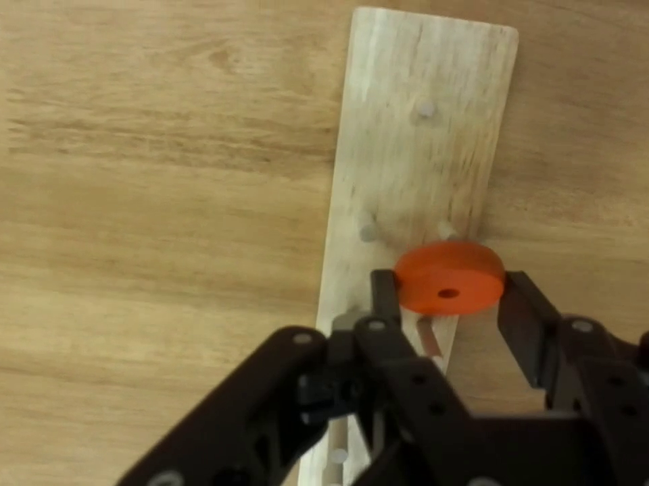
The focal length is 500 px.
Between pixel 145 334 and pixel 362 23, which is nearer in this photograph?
pixel 362 23

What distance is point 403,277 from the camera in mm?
159

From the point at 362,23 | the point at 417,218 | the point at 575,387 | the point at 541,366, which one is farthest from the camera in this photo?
the point at 417,218

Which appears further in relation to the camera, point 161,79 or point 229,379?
point 161,79

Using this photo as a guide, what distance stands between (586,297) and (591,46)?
9.6 cm

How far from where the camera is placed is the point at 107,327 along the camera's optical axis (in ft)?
0.662

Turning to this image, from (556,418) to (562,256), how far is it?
0.370ft

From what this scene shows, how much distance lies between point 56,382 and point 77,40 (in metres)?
0.133

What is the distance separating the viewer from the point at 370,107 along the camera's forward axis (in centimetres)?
17.3

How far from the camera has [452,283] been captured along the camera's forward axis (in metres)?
0.157

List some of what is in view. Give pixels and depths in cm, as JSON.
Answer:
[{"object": "lone peg", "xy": [424, 109], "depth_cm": 17.3}, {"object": "disk", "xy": [449, 266], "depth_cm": 15.3}]

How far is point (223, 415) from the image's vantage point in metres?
0.094

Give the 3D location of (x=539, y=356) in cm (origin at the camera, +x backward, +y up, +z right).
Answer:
(-13.0, -3.1, 5.8)

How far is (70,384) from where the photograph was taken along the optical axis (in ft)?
0.690

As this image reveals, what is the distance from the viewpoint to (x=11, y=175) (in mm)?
183

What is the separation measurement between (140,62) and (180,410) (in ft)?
0.454

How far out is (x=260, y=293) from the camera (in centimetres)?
19.6

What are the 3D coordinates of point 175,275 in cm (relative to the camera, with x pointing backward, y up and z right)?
(-19.4, -1.2, -5.7)
